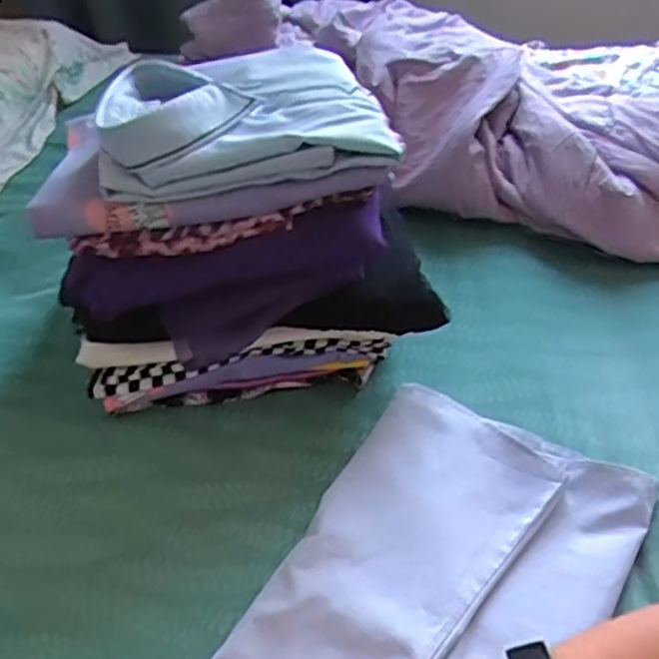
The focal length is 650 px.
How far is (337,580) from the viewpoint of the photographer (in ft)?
1.508

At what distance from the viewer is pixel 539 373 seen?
609 millimetres

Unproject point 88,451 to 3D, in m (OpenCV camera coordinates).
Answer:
(-0.214, 0.108, 0.579)

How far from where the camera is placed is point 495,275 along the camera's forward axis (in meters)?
0.718

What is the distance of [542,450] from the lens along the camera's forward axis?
54.3 centimetres

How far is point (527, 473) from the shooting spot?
52.1 centimetres

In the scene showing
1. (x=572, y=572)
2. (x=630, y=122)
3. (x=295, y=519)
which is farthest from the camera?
(x=630, y=122)

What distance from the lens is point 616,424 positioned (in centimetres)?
57.0

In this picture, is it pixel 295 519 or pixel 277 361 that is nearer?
pixel 295 519

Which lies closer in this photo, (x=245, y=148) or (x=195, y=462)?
(x=245, y=148)

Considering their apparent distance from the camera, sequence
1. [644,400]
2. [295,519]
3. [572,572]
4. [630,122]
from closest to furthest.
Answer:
1. [572,572]
2. [295,519]
3. [644,400]
4. [630,122]

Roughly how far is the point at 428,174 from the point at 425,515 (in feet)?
1.411

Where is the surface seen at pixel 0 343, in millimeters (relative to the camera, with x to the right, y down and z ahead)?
(-345, 15, 686)

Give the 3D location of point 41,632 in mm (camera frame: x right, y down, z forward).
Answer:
(-205, 215, 464)

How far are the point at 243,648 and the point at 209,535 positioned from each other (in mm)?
106

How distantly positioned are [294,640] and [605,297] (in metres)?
0.484

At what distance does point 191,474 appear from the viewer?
0.559 meters

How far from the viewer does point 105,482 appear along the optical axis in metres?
0.552

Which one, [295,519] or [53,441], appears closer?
[295,519]

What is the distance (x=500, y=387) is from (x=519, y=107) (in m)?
0.411

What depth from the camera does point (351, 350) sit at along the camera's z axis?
606 millimetres

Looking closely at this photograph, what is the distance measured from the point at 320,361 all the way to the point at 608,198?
38.0 cm

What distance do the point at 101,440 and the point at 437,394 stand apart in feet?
0.996
